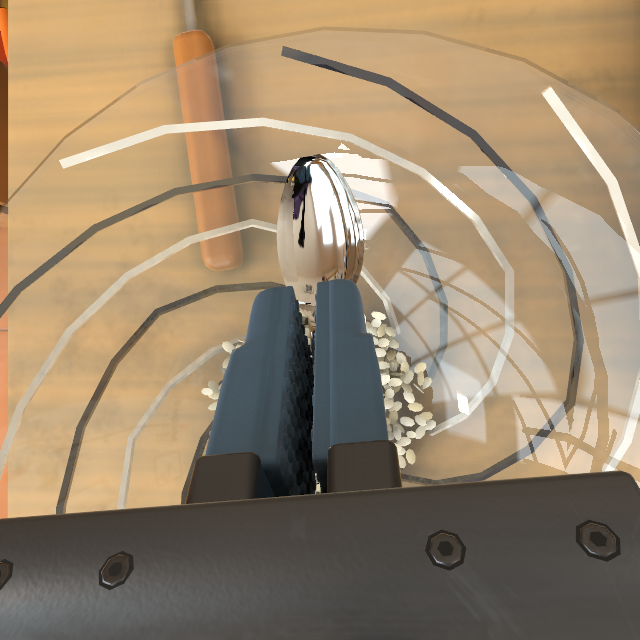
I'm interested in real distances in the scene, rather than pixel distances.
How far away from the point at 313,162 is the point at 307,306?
0.04 m

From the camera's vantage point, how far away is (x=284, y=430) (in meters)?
0.09

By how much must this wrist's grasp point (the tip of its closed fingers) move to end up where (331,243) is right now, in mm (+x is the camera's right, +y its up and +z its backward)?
(4, 27, -8)

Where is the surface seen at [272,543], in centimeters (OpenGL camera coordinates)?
(-0.6, -2.9, -6.2)

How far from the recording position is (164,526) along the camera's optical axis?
0.217 feet

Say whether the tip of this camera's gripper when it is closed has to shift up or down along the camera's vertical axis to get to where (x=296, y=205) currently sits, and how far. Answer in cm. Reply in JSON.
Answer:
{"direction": "up", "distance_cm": 3.9}

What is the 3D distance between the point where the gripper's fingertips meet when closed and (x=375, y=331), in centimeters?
7.9

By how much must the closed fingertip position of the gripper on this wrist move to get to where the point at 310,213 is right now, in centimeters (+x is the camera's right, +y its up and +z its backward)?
(-0.2, 3.7, -0.8)

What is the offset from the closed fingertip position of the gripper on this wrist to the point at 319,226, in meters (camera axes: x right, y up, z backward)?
(0.001, 0.033, -0.009)

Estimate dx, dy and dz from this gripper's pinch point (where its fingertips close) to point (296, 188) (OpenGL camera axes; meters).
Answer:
(-0.006, 0.043, -0.005)

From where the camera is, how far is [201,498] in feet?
0.24

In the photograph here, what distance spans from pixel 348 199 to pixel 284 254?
0.085 ft

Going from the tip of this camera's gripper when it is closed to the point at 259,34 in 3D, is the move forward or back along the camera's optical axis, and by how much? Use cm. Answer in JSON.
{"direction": "forward", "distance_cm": 9.1}

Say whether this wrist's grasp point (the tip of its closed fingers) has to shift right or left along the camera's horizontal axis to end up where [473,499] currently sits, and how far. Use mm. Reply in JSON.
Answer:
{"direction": "right", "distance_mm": 21}

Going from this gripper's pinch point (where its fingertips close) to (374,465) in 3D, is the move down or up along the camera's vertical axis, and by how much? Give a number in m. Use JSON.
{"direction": "down", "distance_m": 0.018}

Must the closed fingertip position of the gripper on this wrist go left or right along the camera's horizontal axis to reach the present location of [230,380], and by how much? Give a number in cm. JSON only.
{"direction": "left", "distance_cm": 1.7}

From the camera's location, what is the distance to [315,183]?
136mm

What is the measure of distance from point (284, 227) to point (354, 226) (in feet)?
0.07

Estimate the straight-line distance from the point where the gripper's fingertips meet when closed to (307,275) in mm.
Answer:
21

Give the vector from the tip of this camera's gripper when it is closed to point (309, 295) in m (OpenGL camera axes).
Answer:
(-0.002, 0.012, -0.008)
